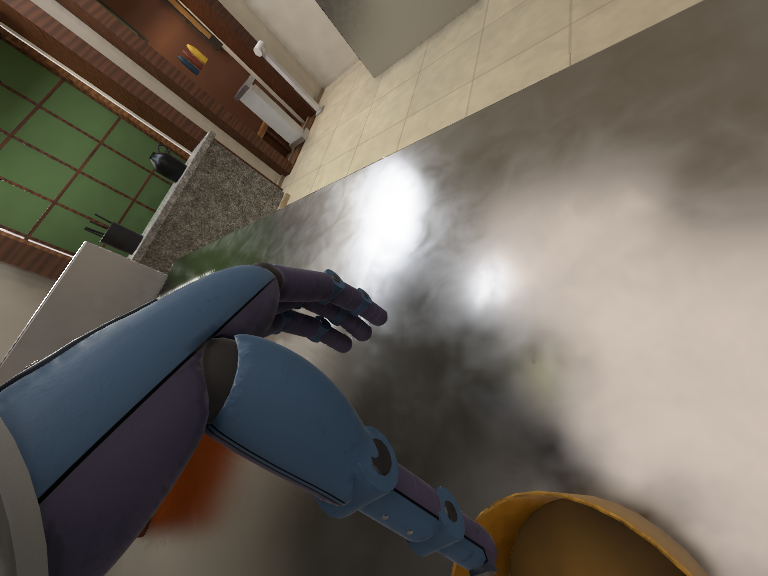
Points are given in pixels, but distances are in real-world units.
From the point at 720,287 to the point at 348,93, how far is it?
4.432 m

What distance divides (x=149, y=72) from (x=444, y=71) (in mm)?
2878

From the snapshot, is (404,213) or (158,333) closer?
(158,333)

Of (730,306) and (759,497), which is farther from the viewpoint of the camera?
(730,306)

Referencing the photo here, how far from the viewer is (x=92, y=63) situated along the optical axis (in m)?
2.620

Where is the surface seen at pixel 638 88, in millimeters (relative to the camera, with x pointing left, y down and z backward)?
(-257, -201, -311)

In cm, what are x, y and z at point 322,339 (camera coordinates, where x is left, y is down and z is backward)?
(4.4, 3.7, -21.9)

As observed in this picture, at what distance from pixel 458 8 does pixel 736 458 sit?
362.5 centimetres

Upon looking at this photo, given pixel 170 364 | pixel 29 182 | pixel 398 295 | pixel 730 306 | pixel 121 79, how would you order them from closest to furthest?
pixel 170 364
pixel 730 306
pixel 398 295
pixel 29 182
pixel 121 79

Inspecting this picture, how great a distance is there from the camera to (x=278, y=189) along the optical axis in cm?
355.7

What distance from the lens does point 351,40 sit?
3.153 metres

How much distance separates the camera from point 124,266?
1.347 m

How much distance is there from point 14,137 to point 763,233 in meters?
4.159

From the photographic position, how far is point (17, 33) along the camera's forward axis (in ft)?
8.301

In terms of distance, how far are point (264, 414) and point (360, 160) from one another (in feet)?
9.721

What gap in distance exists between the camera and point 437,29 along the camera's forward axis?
288.9cm

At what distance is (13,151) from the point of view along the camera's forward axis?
2.499 m

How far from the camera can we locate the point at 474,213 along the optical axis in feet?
1.251

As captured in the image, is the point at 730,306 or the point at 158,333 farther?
the point at 730,306

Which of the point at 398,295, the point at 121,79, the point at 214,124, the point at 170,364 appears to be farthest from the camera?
the point at 214,124

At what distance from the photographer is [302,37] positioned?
13.417 feet

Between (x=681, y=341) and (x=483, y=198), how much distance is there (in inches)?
9.48

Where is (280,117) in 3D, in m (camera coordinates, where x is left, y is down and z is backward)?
(1.264, -2.082, -3.765)
